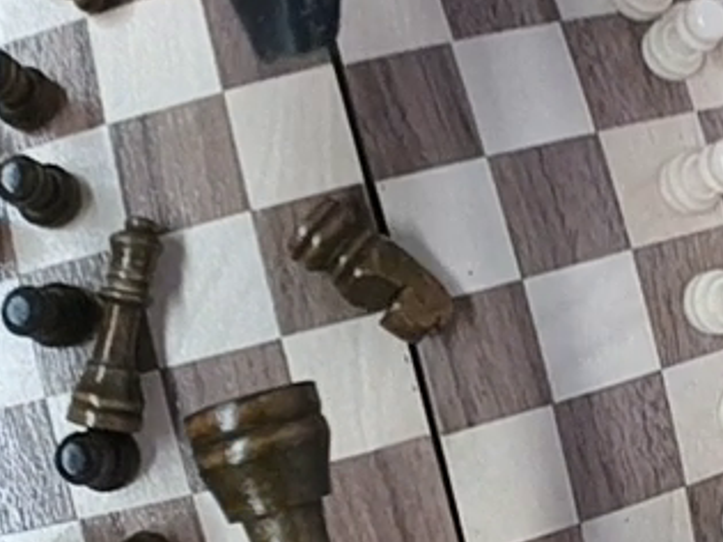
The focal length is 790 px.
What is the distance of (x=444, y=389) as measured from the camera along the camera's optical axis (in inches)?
7.17

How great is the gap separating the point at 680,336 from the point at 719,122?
5.8 cm

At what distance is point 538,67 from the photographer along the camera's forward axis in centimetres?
19.2

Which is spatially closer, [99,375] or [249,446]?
[249,446]

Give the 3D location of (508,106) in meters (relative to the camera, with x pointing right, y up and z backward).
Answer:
(0.036, 0.041, -0.190)

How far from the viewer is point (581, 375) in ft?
0.60

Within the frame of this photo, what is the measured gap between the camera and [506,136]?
18.9 cm

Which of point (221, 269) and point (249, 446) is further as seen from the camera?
point (221, 269)

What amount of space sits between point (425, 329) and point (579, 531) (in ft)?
0.21

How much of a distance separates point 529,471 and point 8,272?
0.14 metres

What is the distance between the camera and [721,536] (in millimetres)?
182

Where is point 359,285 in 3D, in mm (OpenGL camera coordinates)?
(-1, -3, -170)

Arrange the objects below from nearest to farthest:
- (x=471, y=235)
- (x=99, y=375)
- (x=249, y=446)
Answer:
(x=249, y=446) → (x=99, y=375) → (x=471, y=235)

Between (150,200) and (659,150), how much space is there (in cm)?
12.8

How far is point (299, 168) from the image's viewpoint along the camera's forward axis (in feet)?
0.61

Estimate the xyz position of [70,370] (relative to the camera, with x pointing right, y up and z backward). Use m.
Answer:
(-0.070, -0.024, -0.180)

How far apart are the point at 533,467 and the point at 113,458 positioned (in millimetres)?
97

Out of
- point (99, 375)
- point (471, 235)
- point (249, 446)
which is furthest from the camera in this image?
point (471, 235)

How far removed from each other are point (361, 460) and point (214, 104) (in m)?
0.09

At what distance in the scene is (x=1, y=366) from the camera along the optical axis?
179 millimetres

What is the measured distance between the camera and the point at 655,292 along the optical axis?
0.19 meters

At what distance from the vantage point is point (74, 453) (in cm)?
15.1
